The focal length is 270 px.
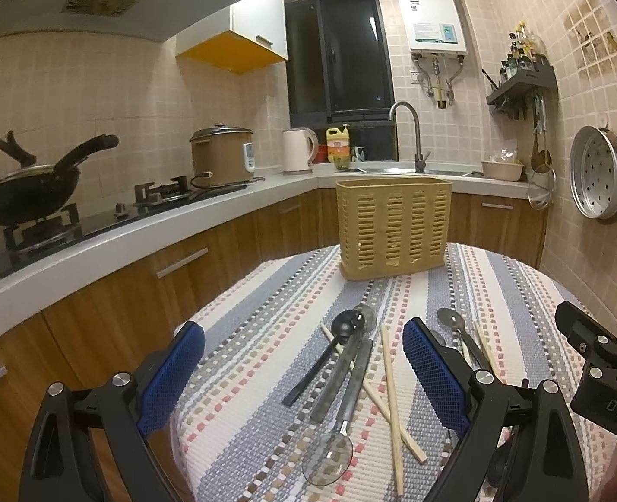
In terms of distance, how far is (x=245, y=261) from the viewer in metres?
0.691

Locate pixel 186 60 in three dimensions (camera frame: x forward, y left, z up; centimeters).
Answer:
(96.5, 60.4, 94.8)

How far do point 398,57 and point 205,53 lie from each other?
1091 millimetres

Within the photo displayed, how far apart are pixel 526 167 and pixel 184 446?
4.823 feet

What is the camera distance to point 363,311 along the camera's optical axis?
13.60 inches

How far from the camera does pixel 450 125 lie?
1.255 m

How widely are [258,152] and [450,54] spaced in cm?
130.1

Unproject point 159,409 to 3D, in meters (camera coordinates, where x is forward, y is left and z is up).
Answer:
(0.063, 0.047, -0.050)

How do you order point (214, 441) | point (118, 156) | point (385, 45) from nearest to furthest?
point (214, 441) → point (118, 156) → point (385, 45)

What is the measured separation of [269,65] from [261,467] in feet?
5.677

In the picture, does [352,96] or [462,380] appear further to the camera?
[352,96]

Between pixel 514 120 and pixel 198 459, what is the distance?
5.300ft

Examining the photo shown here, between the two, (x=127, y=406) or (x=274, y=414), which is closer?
(x=127, y=406)

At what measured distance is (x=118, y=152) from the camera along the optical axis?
0.772 m

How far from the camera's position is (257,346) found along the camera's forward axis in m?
0.295

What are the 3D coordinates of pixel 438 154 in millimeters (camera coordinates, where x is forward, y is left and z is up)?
(1344, -764, 562)

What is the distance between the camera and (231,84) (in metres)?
1.299

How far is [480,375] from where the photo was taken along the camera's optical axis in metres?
0.064

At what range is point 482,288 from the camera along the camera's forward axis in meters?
0.353

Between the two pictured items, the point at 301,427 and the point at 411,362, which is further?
the point at 301,427

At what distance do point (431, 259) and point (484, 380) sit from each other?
0.386 m

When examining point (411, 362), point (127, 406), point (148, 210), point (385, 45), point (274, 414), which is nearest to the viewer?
point (127, 406)

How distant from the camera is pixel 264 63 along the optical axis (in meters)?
1.240
